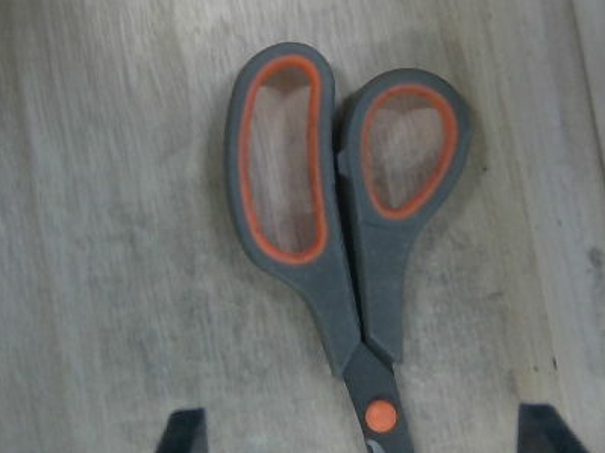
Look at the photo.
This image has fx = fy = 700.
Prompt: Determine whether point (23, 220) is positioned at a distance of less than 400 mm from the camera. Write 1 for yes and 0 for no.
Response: 1

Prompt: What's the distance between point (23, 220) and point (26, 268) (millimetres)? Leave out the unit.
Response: 15

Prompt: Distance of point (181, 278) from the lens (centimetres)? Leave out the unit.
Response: 22.5

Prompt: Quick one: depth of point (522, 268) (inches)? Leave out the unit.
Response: 9.2

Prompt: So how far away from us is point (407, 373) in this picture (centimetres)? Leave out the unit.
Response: 23.3

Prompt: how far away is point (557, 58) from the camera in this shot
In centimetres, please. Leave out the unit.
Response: 19.7

